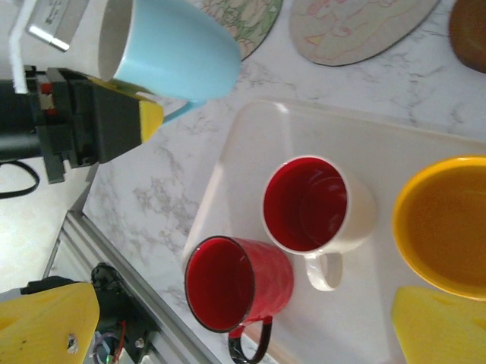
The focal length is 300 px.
Prompt: If the red cup at [238, 278] shifted slightly left in the frame, would the horizontal distance between the red cup at [238, 278] and the white cup at [317, 208] shrink?
1) no 2) yes
Response: 1

Prompt: If a bug swapped left and right in a detector, which object would it wrongly call the right one, the light blue cup at [162, 48] or the red cup at [238, 278]?
1) the red cup 2) the light blue cup
Response: 2

Prompt: If the column index for the white cup at [317, 208] were accidentally copied from the yellow cup at [439, 214], would it be too large or too small, with columns numbered left to right?
1) too large 2) too small
Response: 1

Prompt: Someone sharing the camera's viewpoint is told to glance toward the light blue cup at [162, 48]. With 12 o'clock straight ahead, should they glance nearer 3 o'clock or 9 o'clock?
1) 9 o'clock 2) 3 o'clock
Response: 1

Prompt: If a portrait-mode effect kept the foreground crisp and blurred the background, which of the white cup at [317, 208] or the light blue cup at [162, 48] would end up sharper?
1) the white cup 2) the light blue cup
Response: 2

